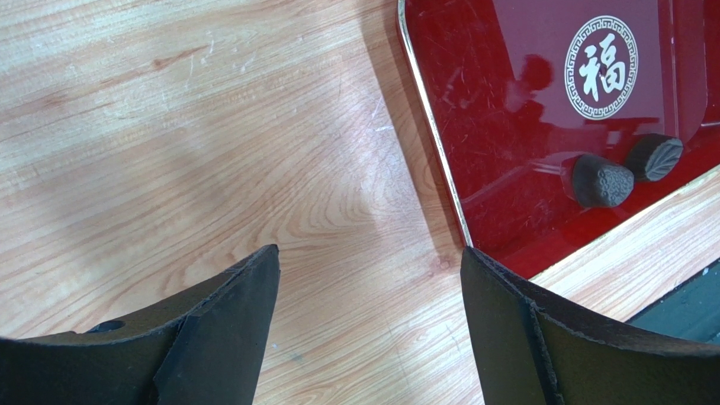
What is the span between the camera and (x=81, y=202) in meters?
0.147

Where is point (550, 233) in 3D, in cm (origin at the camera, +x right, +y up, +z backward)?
(11.2, -1.8, -22.1)

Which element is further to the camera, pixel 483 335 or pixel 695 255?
pixel 695 255

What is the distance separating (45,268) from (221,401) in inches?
4.11

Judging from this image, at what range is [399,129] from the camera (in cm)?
18.3

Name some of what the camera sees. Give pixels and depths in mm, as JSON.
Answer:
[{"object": "red tray", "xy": [503, 108], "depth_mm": 195}]

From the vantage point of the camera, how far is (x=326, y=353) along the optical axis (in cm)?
19.4

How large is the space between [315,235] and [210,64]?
83mm

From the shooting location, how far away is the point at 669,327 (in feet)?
0.922

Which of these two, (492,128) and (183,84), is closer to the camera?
(183,84)

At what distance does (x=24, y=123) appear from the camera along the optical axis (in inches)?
5.40

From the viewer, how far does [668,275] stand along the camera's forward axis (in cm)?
27.1

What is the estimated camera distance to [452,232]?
0.203m

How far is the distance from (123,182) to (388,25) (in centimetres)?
12.7

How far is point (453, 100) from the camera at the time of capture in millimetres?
186

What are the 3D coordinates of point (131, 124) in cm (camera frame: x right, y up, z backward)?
(-8.6, 2.9, -14.7)

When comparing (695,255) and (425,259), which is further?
(695,255)

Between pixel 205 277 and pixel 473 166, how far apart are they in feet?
0.455
